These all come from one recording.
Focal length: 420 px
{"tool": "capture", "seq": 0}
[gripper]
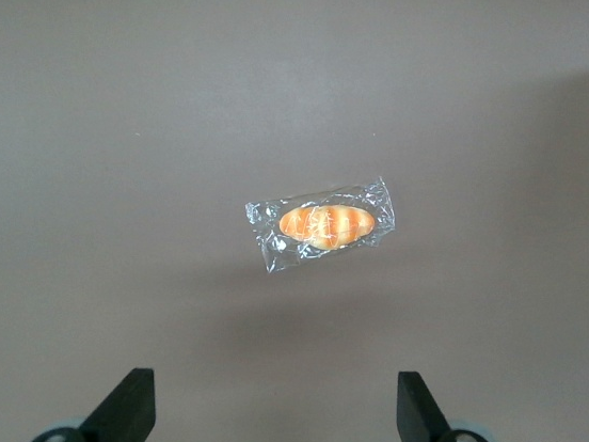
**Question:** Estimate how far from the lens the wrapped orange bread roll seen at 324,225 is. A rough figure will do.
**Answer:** 59 centimeters.

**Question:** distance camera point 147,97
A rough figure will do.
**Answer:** 58 centimeters.

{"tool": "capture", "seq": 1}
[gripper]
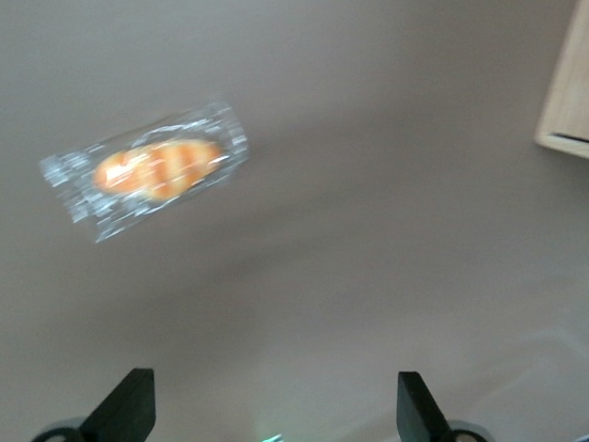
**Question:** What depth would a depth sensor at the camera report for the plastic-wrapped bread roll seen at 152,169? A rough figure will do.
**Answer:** 46 centimeters.

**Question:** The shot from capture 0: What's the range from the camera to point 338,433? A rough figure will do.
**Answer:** 65 centimeters.

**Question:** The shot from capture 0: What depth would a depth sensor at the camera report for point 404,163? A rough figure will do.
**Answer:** 60 centimeters.

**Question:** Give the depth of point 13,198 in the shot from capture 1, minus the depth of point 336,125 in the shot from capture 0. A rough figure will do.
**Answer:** -13 centimeters.

